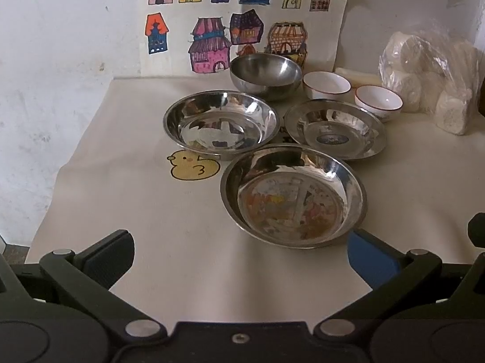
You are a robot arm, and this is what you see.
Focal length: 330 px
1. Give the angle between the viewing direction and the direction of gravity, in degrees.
45°.
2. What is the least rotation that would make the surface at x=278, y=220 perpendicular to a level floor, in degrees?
86°.
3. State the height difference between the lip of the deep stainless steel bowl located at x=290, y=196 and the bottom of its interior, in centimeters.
2.0 cm.
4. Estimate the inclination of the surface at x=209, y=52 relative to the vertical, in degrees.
2°.
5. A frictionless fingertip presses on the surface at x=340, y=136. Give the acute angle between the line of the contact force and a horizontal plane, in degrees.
90°.
